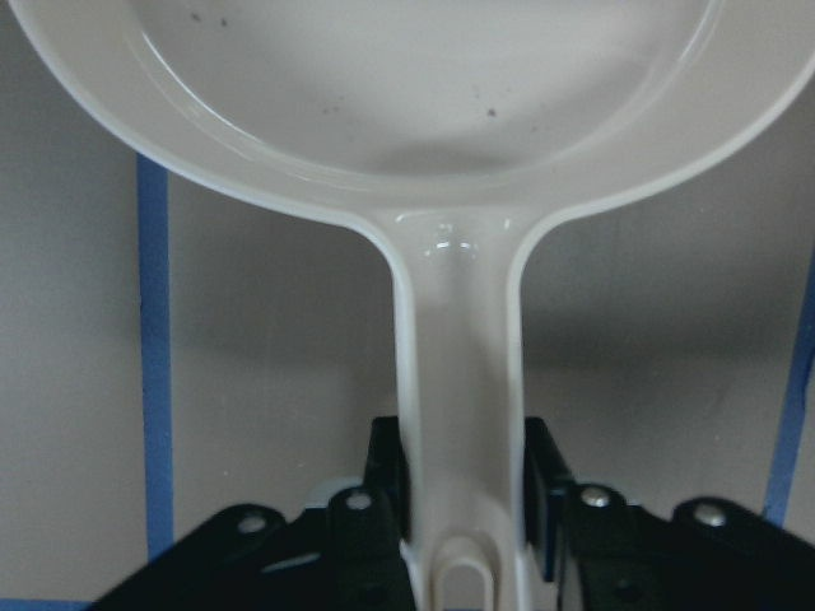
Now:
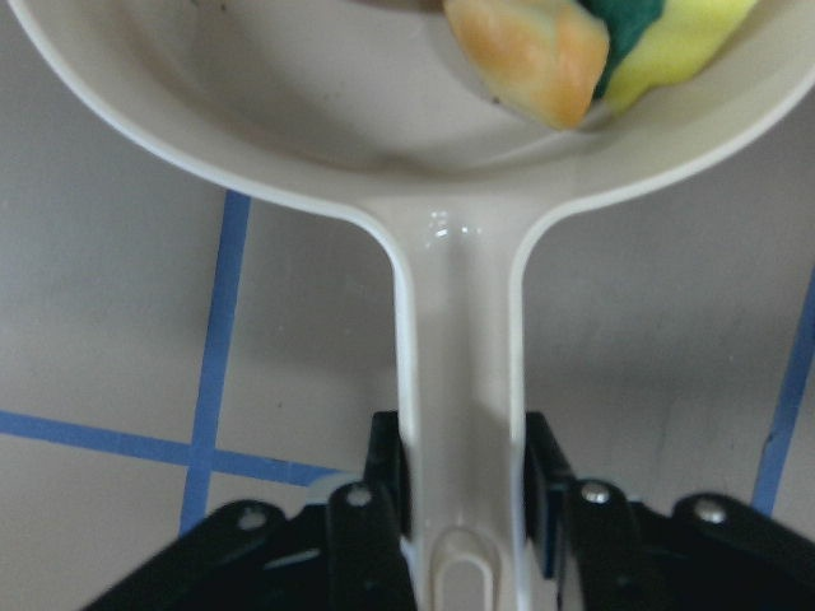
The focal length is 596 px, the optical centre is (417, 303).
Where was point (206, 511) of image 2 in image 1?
hidden
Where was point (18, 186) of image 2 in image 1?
out of view
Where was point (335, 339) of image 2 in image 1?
[292, 399]
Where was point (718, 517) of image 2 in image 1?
on the gripper
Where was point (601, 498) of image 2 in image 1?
on the gripper
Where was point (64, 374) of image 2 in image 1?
out of view
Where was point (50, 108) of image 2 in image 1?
out of view
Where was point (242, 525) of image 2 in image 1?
on the gripper
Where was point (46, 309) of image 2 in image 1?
out of view
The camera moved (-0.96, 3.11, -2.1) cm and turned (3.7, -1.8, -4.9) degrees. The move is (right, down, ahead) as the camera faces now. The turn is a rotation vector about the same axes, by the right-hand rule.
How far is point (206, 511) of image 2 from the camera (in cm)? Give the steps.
Same point in image 1: hidden, so can't triangulate
Estimated depth ≈ 24.5 cm
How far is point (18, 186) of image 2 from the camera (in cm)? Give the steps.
Same point in image 1: out of view, so can't triangulate
Estimated depth ≈ 22.7 cm
